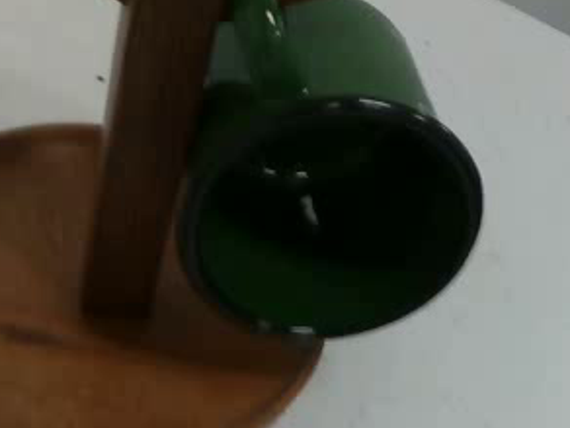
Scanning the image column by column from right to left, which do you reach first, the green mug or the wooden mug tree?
The green mug.
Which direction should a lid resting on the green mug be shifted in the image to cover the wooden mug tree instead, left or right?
Left.
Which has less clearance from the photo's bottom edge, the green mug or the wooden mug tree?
The wooden mug tree.
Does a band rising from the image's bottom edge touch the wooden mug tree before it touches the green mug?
Yes.
